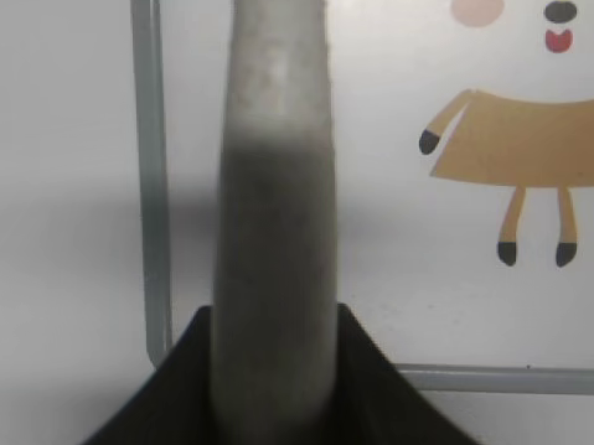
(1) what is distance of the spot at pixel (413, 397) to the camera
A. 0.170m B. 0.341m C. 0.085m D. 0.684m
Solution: C
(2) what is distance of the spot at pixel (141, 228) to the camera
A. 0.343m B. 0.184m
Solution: B
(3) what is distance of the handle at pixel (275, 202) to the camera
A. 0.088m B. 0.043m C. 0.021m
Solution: A
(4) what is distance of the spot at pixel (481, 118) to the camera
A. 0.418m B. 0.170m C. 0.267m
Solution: B
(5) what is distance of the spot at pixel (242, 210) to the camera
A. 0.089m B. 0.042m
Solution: A
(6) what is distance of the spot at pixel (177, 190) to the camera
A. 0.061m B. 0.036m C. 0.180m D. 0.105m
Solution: C
